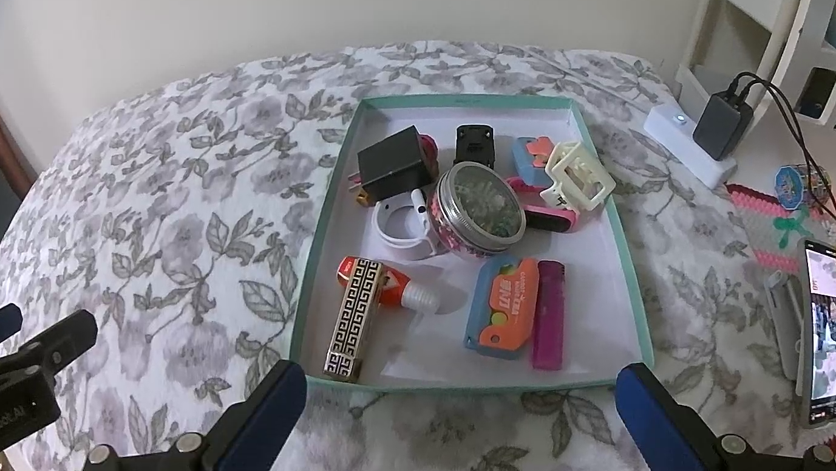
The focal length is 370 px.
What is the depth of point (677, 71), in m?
0.52
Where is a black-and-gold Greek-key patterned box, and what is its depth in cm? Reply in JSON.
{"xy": [354, 321], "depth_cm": 22.6}
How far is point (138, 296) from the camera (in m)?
0.26
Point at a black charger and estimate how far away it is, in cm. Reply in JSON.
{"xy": [719, 124], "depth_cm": 29.2}
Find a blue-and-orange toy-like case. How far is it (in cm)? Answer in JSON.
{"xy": [503, 309], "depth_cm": 23.4}
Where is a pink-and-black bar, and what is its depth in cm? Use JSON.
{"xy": [549, 218], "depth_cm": 28.2}
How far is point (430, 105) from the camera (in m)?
0.37
